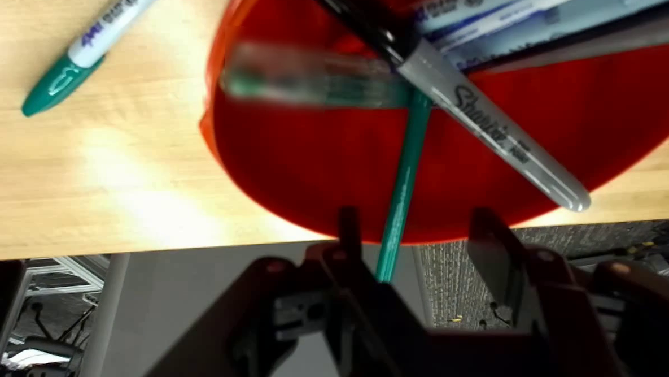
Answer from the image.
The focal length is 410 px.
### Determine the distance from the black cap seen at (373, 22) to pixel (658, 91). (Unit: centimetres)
8.8 centimetres

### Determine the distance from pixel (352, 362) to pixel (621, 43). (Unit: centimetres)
9.9 centimetres

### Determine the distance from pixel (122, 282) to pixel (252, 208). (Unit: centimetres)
87.0 centimetres

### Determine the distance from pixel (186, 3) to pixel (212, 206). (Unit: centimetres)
16.6 centimetres

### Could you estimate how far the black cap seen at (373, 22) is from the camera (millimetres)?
101 millimetres

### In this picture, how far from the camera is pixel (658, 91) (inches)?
4.7 inches

